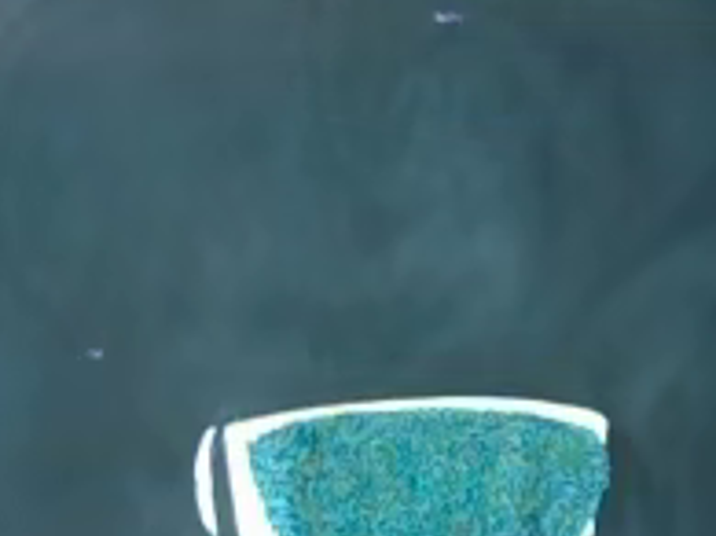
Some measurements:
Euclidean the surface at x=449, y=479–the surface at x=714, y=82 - 8.8 centimetres
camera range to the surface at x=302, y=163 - 19.5 centimetres
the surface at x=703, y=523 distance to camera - 18.7 centimetres
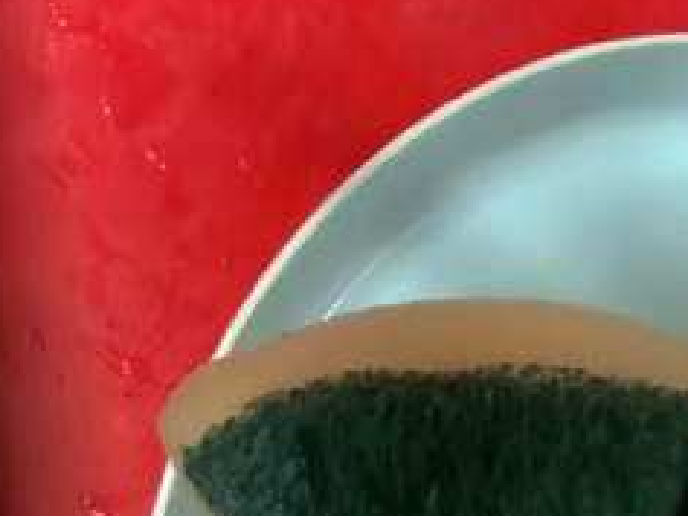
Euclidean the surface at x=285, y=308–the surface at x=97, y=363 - 2.8 centimetres
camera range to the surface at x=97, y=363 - 14.0 centimetres
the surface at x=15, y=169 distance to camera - 14.2 centimetres
